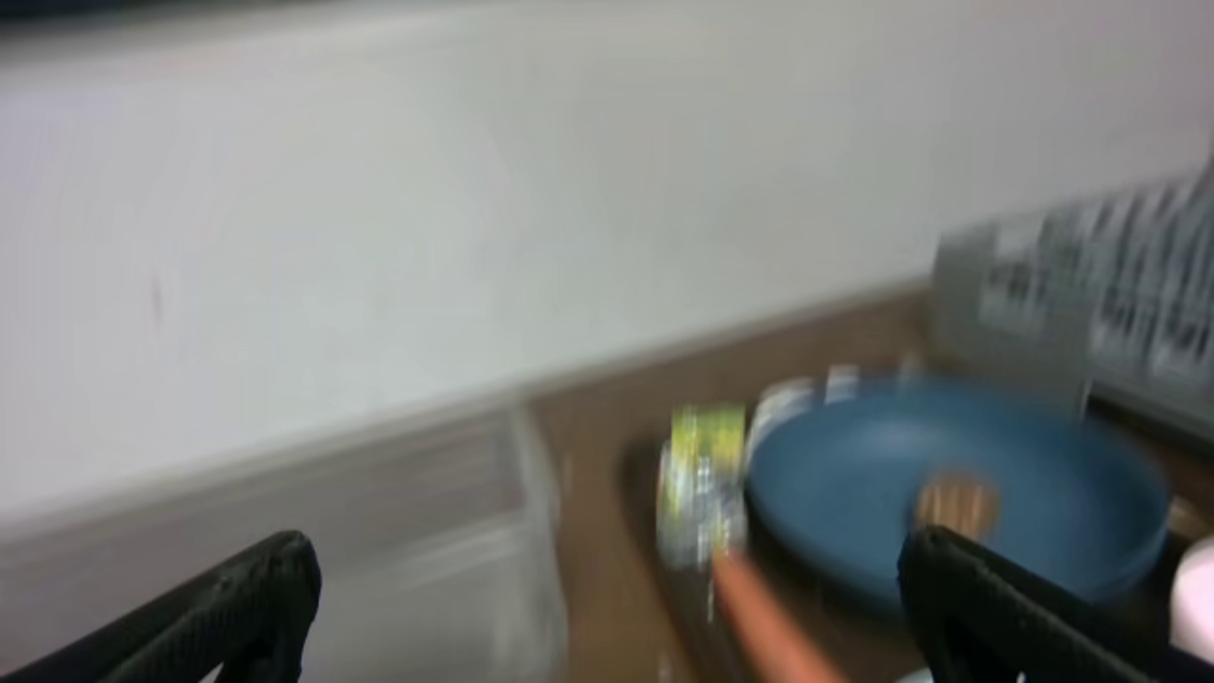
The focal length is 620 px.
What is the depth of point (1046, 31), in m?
0.689
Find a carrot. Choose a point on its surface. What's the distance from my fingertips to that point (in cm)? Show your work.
Where the fingertips would meet: pixel (605, 560), depth ~ 9.5 cm
Carrot: pixel (755, 625), depth ~ 29.5 cm
Ahead = object depth - fingertip depth = 29.5 - 9.5 = 20.0 cm
Right of the fingertips ~ 7.0 cm
Down from the fingertips ~ 10.2 cm
Total distance = sqrt(ahead**2 + right**2 + down**2) = sqrt(20.0**2 + 7.0**2 + 10.2**2) = 23.5 cm
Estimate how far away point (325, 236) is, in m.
0.551
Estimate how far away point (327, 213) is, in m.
0.546
